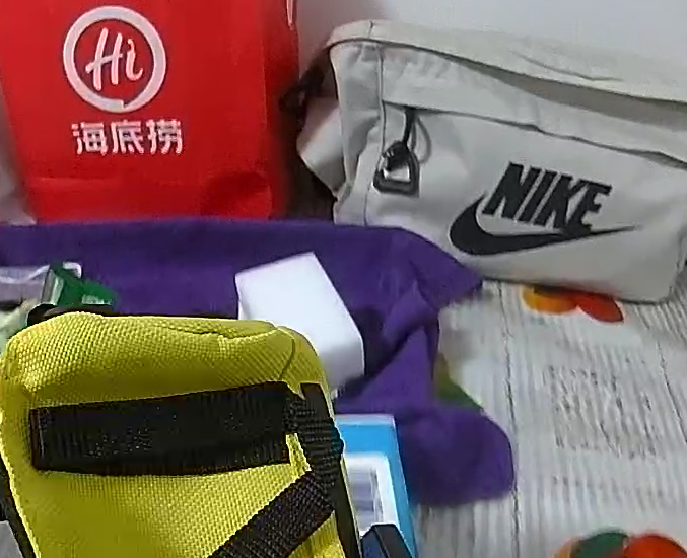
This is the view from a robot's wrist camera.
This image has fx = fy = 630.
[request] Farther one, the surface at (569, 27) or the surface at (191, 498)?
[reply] The surface at (569, 27)
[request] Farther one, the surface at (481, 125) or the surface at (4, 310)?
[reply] The surface at (481, 125)
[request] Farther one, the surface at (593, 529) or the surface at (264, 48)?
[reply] The surface at (264, 48)
